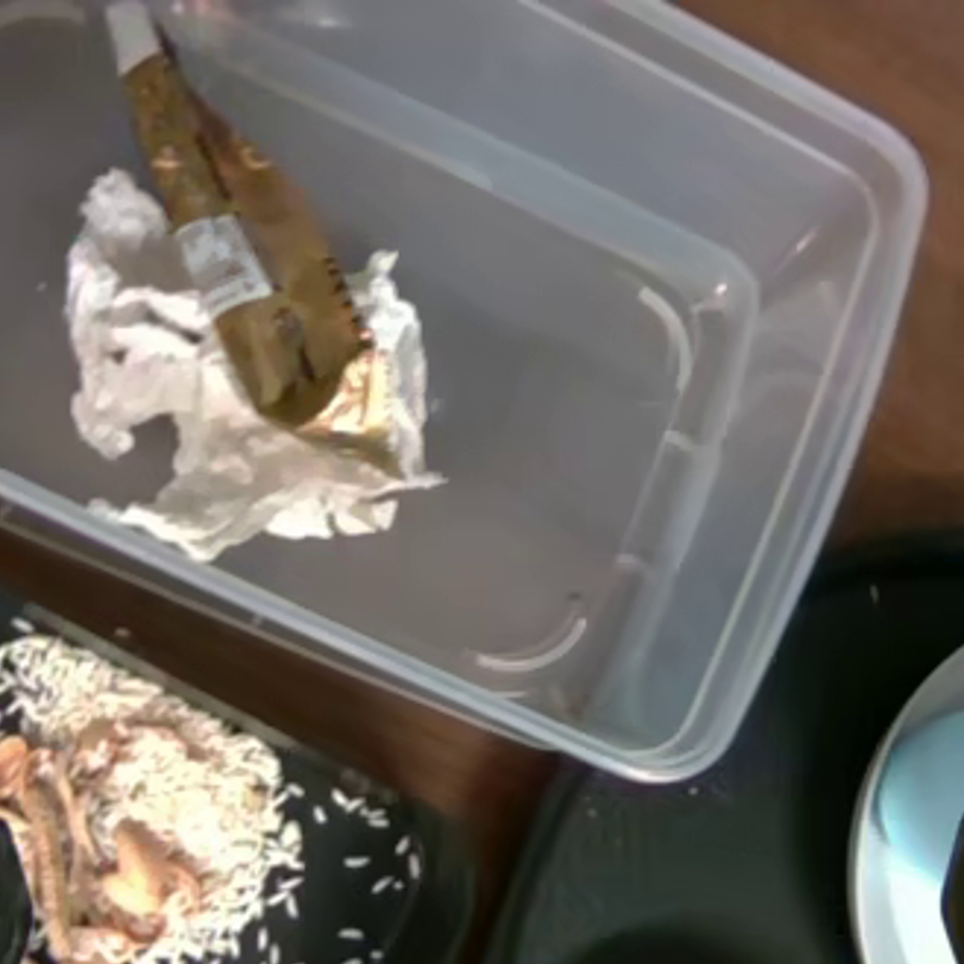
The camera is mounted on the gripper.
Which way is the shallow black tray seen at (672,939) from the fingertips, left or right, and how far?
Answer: 5.8 cm right
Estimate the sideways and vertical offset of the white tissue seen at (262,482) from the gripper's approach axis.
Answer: 6.4 cm left / 3.2 cm down
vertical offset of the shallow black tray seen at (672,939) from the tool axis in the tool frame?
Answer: 18.2 cm down
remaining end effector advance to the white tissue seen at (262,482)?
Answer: about 17.3 cm
